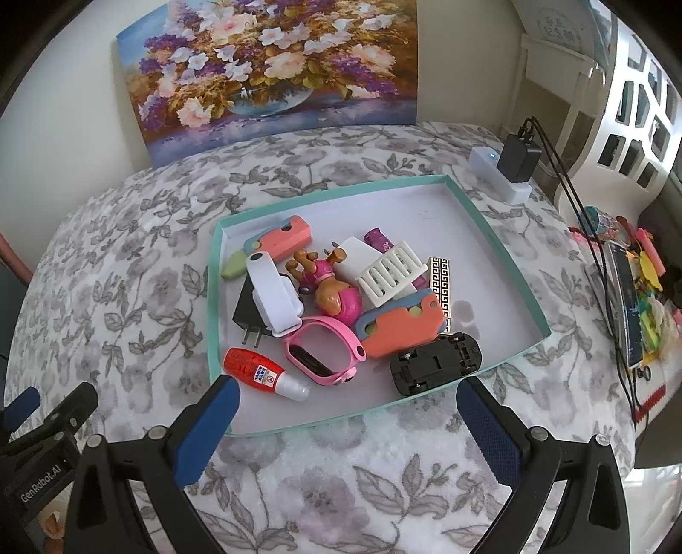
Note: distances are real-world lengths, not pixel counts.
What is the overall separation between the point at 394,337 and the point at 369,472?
10.8 cm

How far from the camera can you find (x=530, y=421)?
6.89 inches

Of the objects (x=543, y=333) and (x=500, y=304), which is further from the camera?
(x=500, y=304)

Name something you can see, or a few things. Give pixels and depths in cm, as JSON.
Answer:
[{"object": "red bottle", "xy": [255, 369], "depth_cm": 19.2}, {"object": "floral bed", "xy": [128, 264], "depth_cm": 29.0}, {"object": "teal tray", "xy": [503, 255], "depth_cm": 23.5}]

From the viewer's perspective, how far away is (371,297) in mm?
198

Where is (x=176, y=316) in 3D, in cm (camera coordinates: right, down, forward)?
(-18.5, 1.8, 24.4)

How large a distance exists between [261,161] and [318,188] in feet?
0.47

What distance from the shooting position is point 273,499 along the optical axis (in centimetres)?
15.9

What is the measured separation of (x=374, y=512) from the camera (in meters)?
0.15

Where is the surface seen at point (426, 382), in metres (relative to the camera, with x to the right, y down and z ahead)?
(0.059, 0.061, 0.179)

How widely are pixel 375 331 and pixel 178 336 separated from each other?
0.659 feet

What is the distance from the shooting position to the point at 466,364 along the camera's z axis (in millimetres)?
183

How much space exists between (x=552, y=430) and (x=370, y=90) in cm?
56.7

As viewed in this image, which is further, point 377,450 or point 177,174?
point 177,174

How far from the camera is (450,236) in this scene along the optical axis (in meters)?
0.27

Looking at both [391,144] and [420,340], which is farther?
[391,144]

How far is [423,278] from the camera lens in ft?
0.73

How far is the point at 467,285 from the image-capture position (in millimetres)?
242
